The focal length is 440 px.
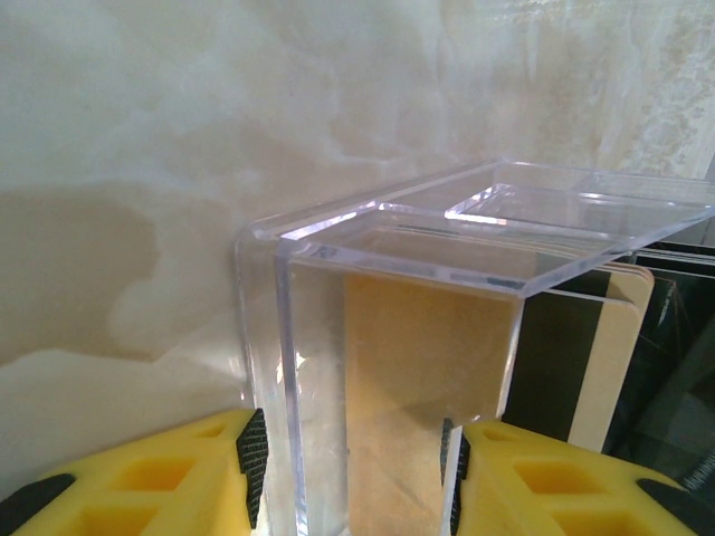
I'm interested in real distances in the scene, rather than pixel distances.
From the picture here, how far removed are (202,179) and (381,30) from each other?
49 millimetres

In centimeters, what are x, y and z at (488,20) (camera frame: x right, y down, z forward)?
(3.6, -6.6, 11.4)

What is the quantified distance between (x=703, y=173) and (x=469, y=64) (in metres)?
0.481

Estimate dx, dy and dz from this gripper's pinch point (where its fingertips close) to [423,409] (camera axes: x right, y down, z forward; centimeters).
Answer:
(1.5, -0.4, 0.3)

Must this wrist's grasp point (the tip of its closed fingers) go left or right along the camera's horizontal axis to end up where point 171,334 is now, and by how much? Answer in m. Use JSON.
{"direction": "left", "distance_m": 0.032}

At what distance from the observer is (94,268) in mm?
64

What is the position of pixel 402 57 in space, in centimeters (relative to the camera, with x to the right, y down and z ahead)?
(1.2, -4.7, 9.6)

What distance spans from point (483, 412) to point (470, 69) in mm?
86

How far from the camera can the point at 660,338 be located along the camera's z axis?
0.094 meters

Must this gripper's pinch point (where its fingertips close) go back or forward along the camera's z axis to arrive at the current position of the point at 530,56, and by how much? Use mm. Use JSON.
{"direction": "forward", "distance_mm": 40}

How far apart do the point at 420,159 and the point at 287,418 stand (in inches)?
2.81

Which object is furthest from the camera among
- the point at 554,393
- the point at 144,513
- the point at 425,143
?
the point at 425,143

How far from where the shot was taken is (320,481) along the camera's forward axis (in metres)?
0.121

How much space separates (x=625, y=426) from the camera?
0.103m

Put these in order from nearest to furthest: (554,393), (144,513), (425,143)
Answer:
(144,513) < (554,393) < (425,143)

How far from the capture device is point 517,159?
148mm

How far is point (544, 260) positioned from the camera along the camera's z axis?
76mm

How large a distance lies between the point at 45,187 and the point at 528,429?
92 mm

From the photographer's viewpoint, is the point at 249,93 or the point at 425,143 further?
the point at 425,143

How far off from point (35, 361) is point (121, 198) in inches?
1.03

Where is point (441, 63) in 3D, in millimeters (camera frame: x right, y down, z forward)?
(22, -50, 106)

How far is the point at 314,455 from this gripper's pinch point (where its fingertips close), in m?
0.027

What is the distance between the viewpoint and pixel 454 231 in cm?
9.3

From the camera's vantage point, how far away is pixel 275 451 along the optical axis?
0.342 feet

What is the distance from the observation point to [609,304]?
0.246ft

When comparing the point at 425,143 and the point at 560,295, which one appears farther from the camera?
the point at 425,143

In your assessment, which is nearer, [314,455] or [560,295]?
[560,295]
